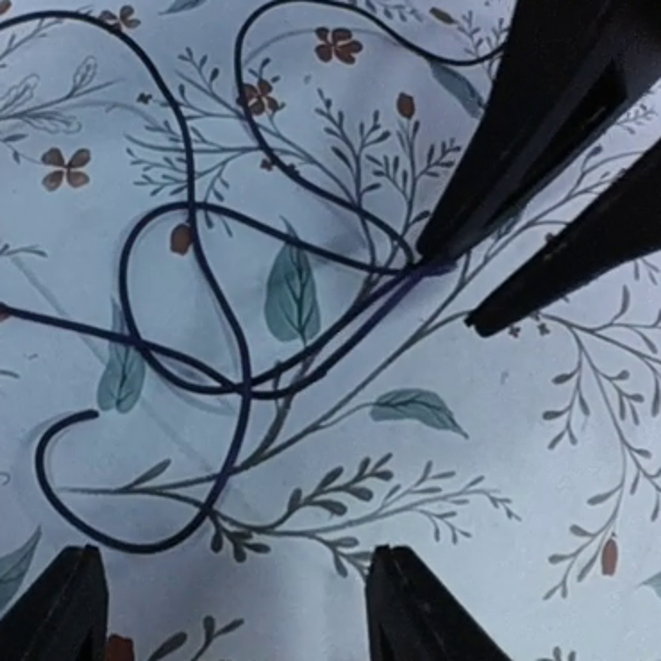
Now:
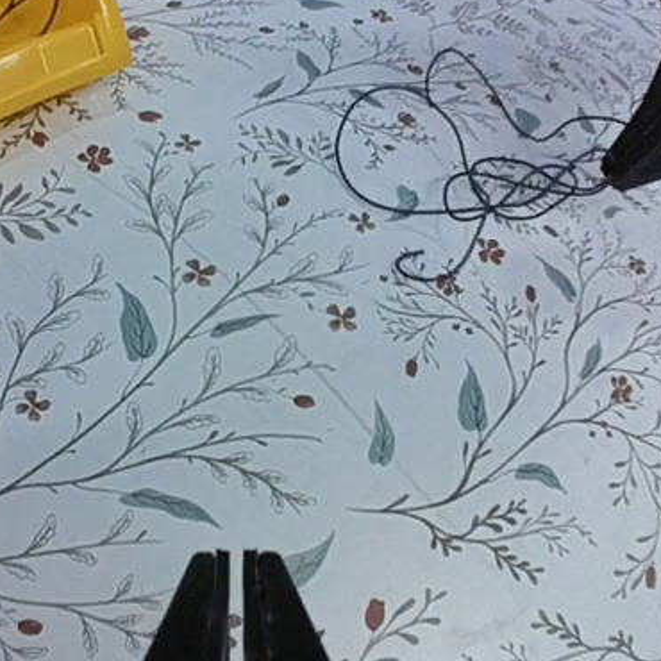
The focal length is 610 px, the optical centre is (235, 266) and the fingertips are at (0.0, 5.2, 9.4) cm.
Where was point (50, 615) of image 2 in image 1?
out of view
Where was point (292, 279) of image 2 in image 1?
out of view
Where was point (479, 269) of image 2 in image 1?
[315, 72]
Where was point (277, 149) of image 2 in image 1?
out of view
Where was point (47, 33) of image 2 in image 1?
out of view
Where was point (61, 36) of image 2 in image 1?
out of view
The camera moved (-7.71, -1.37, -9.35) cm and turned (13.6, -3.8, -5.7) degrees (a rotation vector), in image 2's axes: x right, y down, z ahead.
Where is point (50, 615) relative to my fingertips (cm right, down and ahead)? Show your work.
In image 1: out of view, so can't triangulate
Depth by eye: about 17.1 cm
Right of the camera: about -6.0 cm
Down from the camera: about 11.4 cm
Offset = (right, down, depth) - fingertips = (-6.0, 11.4, 17.1) - (0.0, 5.2, 9.4) = (-6.0, 6.2, 7.7) cm
Between the fingers? no
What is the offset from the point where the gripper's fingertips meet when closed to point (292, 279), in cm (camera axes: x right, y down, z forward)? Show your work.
In image 1: out of view, so can't triangulate
Depth by eye: about 25.8 cm
Right of the camera = (x - centre x) * depth / focal length = (292 - 235) * 25.8 / 610 = 2.4 cm
Down from the camera = (y - centre y) * depth / focal length = (279 - 266) * 25.8 / 610 = 0.5 cm
Offset = (right, down, depth) - fingertips = (2.4, 0.5, 25.8) - (0.0, 5.2, 9.4) = (2.4, -4.7, 16.4) cm
Between the fingers? no
